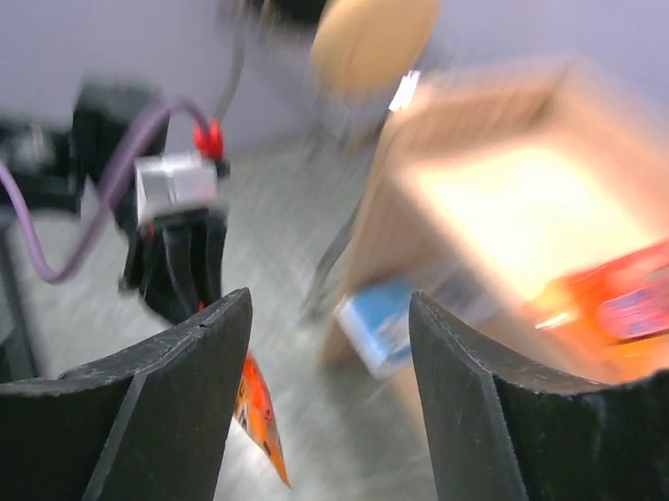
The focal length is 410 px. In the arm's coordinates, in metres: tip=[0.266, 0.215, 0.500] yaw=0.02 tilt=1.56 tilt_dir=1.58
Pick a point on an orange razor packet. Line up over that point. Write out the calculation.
Orange razor packet: pixel (604, 312)
Going straight down, the gripper lands at: (283, 500)
Offset right in the picture ≈ 0.174 m
Offset up in the picture ≈ 0.046 m
Picture right, in the arm's axes = (cos(yaw), sin(yaw)) = (cos(0.02), sin(0.02)) = (1.000, 0.020)
Picture up, in the arm's axes = (-sin(yaw), cos(yaw)) = (-0.020, 1.000)
Move = offset right · picture right + offset up · picture up = 0.174 · (1.000, 0.020) + 0.046 · (-0.020, 1.000) = (0.173, 0.049) m
New position = tip + move = (0.266, 0.215) + (0.173, 0.049) = (0.439, 0.264) m
Length of the move = √(0.173² + 0.049²) = 0.180 m
Lined up to begin with (within 0.02 m)? 0.180 ≥ 0.02, so no
